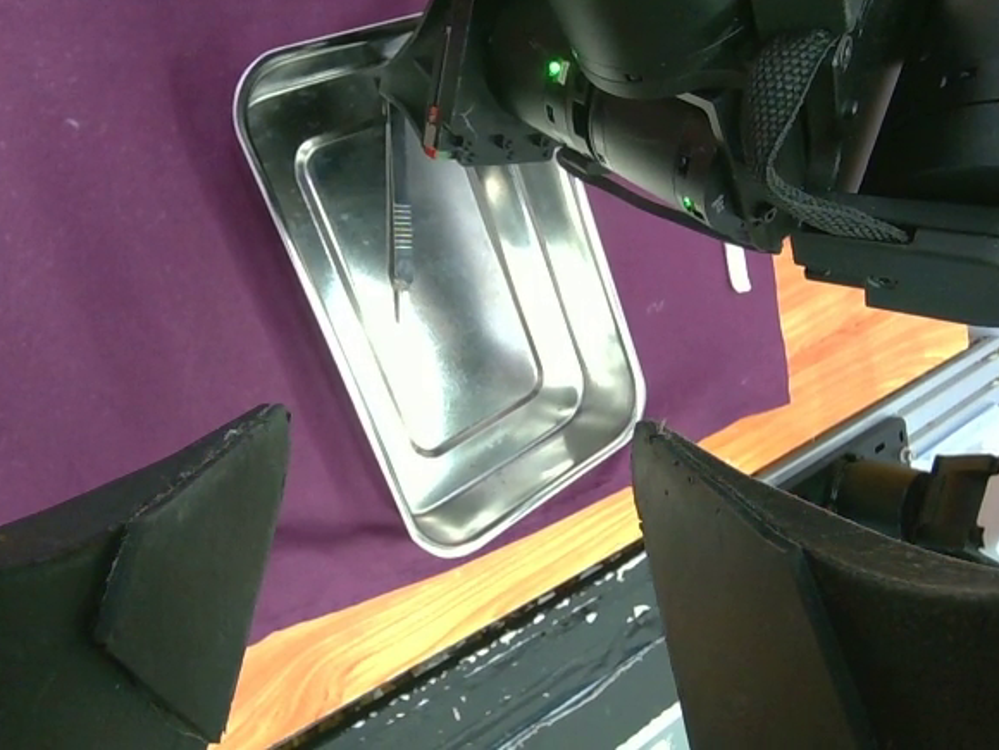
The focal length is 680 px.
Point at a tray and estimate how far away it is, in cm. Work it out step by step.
Pixel: (493, 378)
Edge pixels: (354, 33), (552, 494)
Span in the image = sqrt((552 - 354)^2 + (494 - 33)^2) = 502 px
True span ≈ 25.3 cm
Depth = focal length * true span / span in the image = 680 * 25.3 / 502 = 34.3 cm
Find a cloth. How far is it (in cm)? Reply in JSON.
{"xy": [102, 302], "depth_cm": 27.9}
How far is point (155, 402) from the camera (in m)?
0.291
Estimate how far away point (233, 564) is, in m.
0.115
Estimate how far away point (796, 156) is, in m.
0.156
